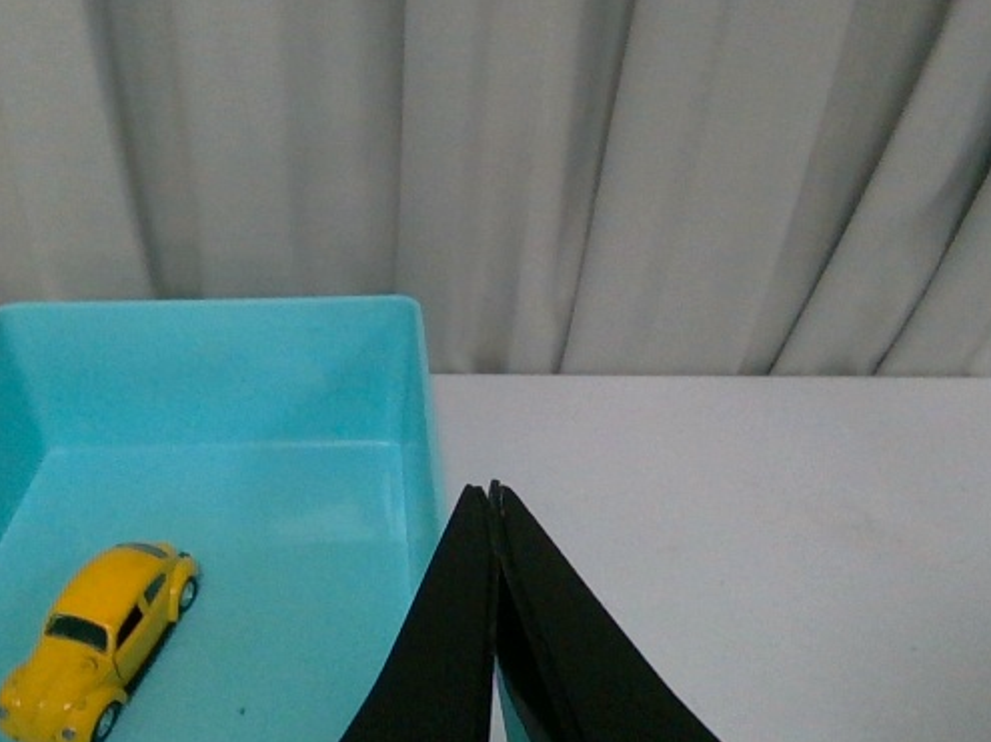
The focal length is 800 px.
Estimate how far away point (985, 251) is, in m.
0.498
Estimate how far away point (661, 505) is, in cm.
46.8
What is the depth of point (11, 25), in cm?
42.7
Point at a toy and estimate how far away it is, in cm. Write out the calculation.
Pixel: (61, 703)
Edges: (48, 614), (139, 672)
Size in pixels = sqrt((139 - 48)^2 + (672 - 614)^2) = 108 px
Real size: about 4.7 cm
Distance = focal length * real size / size in pixels = 800 * 4.7 / 108 = 34.8 cm
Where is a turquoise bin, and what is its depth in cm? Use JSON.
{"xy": [247, 433], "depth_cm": 49.4}
